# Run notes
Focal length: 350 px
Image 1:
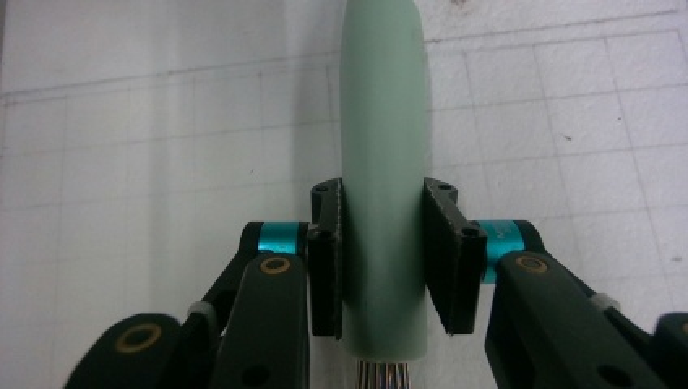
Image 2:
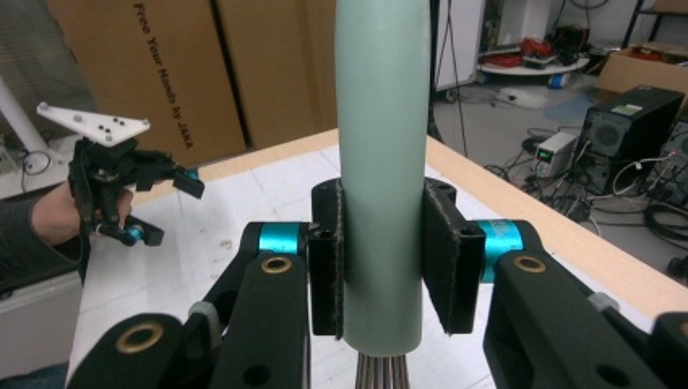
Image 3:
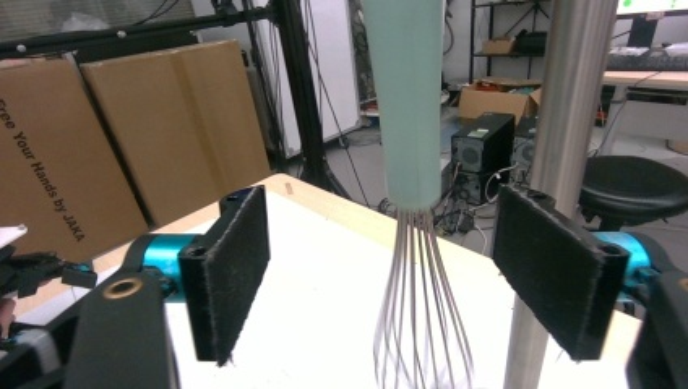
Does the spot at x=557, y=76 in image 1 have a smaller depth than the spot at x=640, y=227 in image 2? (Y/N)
Y.
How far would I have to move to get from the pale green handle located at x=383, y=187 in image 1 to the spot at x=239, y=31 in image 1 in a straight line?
Approximately 8.9 cm.
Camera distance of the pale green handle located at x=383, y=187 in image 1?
Approximately 8.3 cm.
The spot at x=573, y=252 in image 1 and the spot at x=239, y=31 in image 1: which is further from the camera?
The spot at x=239, y=31 in image 1.
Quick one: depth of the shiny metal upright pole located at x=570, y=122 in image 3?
Approximately 12.5 cm.
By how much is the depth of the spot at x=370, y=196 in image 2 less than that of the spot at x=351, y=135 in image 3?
305.0 cm.
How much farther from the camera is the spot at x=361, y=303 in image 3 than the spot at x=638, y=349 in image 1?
39.8 cm.
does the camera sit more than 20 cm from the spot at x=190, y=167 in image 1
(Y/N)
N.
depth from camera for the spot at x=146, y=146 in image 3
Approximately 190.8 cm.
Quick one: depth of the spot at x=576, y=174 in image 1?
Approximately 11.2 cm.
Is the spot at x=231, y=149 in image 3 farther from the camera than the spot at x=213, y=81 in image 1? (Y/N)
Y.
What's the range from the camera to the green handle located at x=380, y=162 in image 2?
Approximately 8.8 cm.
